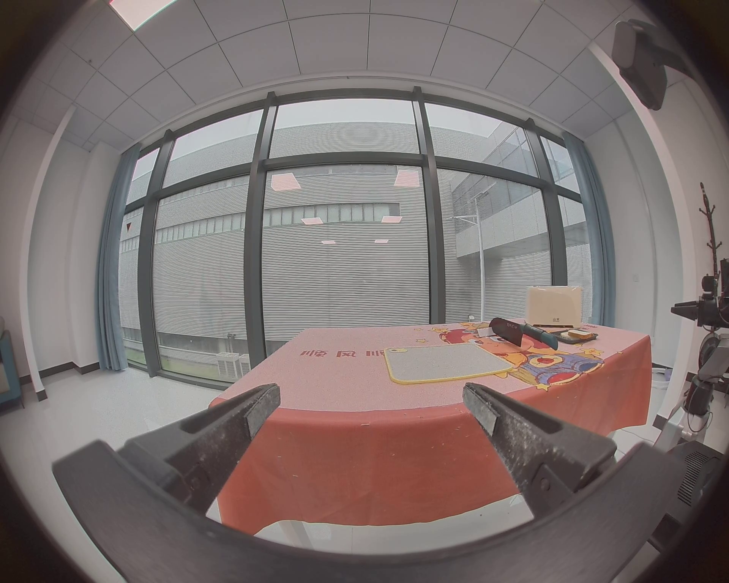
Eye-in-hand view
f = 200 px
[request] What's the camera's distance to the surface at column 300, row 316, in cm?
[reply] 160.3
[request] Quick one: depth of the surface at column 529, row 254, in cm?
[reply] 161.6
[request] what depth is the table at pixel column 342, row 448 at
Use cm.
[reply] 22.1
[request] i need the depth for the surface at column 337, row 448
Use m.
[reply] 0.221
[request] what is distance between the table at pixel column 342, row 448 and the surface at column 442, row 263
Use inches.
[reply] 57.2
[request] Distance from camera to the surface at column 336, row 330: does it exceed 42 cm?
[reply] Yes.
